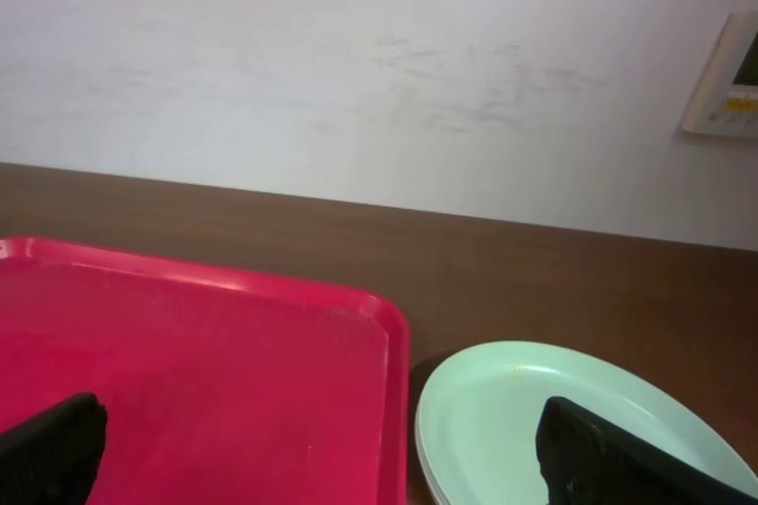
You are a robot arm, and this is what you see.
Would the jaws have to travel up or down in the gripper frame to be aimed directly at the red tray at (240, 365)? down
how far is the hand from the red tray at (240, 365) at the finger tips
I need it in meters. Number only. 0.261
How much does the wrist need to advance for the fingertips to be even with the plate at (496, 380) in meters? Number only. 0.194
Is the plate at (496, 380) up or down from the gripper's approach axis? down
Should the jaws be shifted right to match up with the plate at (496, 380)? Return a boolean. true
